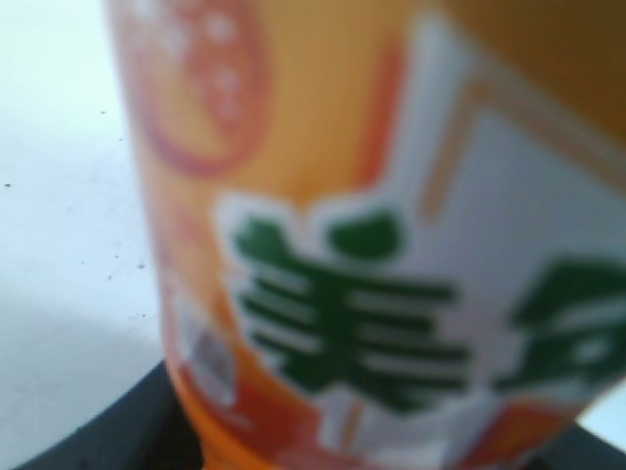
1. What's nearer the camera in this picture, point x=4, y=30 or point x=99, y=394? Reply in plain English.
That's point x=99, y=394.
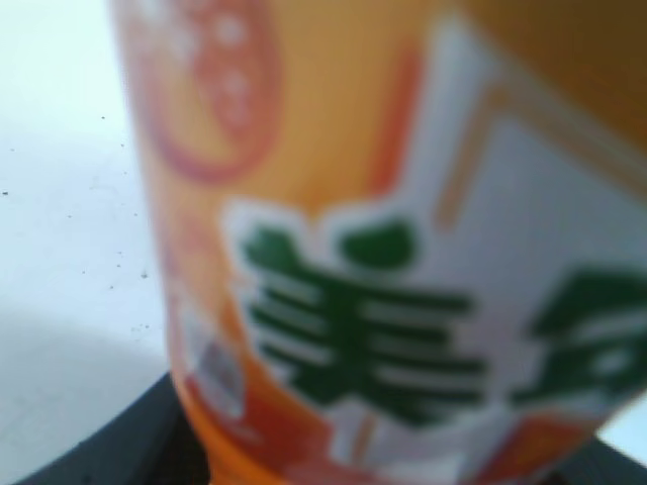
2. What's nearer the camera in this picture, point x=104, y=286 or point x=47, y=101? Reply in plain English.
That's point x=104, y=286.
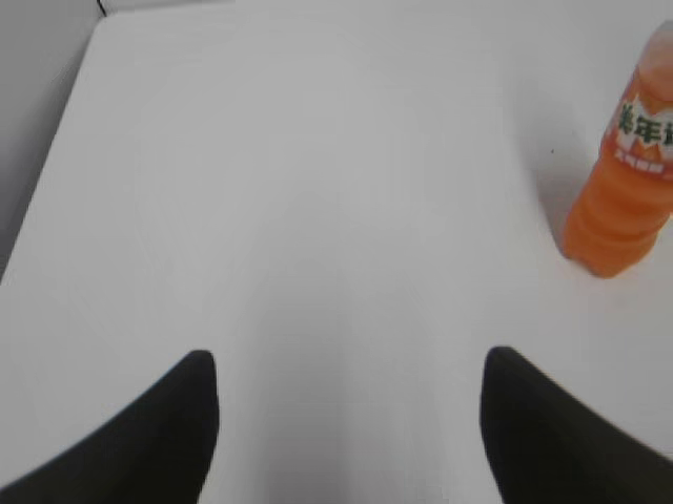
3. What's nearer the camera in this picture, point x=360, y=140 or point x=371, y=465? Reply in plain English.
That's point x=371, y=465.
